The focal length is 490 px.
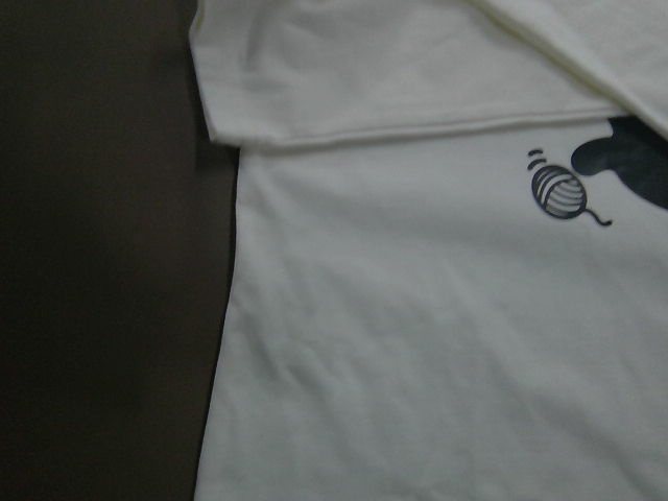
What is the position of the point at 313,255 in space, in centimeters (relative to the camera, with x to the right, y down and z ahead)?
(-1.0, 0.1, 22.4)

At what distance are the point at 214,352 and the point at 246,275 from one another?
37 millimetres

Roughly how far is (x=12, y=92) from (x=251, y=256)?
0.123 m

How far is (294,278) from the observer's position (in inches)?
8.72

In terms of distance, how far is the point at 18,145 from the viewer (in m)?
0.205

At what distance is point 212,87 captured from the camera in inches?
8.69

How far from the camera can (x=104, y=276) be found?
0.207m

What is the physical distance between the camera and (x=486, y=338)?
0.234 m

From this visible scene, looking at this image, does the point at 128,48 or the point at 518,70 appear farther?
the point at 518,70

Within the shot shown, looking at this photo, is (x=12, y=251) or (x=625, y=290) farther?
(x=625, y=290)

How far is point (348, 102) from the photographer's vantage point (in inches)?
9.13

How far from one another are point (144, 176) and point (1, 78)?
0.072 metres

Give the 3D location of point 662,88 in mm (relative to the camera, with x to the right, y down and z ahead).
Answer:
(178, -90, 262)

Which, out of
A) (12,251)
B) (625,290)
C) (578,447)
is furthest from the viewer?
(625,290)

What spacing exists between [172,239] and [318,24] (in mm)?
123

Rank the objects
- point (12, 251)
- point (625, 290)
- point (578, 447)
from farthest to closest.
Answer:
point (625, 290) > point (578, 447) > point (12, 251)

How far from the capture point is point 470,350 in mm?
233

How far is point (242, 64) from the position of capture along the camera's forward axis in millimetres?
224

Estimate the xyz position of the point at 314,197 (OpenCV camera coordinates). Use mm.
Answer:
(-9, -26, 226)

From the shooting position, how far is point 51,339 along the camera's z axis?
0.201 meters

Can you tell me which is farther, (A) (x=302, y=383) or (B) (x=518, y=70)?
(B) (x=518, y=70)

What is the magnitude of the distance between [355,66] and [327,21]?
0.083 feet

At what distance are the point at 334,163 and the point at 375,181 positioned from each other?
21mm
